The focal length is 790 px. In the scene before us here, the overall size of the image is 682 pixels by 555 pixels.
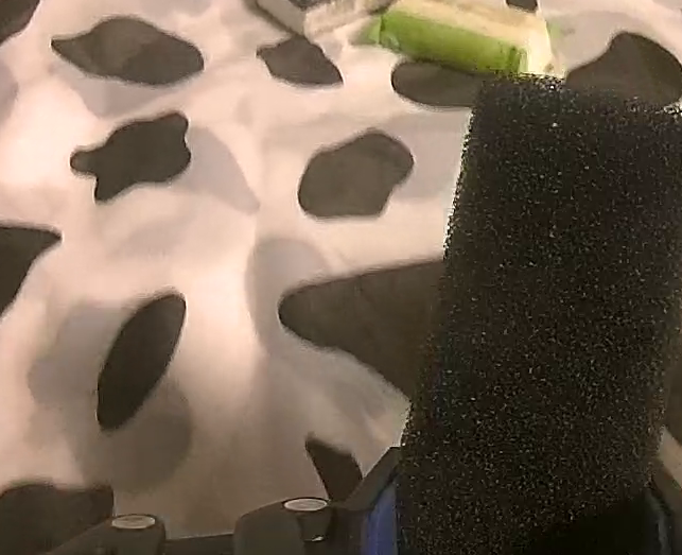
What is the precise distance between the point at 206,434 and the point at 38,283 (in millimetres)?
96

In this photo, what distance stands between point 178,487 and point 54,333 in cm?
7.9

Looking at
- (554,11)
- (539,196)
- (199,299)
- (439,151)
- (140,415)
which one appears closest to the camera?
(539,196)

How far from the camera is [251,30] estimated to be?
16.79 inches

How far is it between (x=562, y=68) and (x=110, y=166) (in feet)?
0.80

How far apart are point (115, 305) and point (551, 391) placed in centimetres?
21.7

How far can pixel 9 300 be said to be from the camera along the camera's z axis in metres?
0.30

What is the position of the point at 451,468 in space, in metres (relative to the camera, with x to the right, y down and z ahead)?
(0.017, 0.030, 0.120)

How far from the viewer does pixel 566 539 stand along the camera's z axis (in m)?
0.12

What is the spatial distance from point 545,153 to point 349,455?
0.18 m

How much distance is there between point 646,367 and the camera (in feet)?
0.37

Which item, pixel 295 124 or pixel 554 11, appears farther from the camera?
pixel 554 11

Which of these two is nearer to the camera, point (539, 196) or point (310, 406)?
point (539, 196)

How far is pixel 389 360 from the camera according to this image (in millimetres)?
292

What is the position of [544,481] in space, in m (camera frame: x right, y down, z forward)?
(0.031, 0.032, 0.116)

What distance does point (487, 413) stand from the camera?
11.9 cm

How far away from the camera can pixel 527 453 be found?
117 millimetres

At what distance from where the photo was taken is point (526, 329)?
4.60 inches

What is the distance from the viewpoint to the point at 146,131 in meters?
0.37

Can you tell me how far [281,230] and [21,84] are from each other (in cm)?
16.7

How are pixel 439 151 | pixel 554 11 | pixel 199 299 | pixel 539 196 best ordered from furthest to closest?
pixel 554 11 → pixel 439 151 → pixel 199 299 → pixel 539 196

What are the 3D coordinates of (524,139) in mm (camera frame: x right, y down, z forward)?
(27, -21, 117)
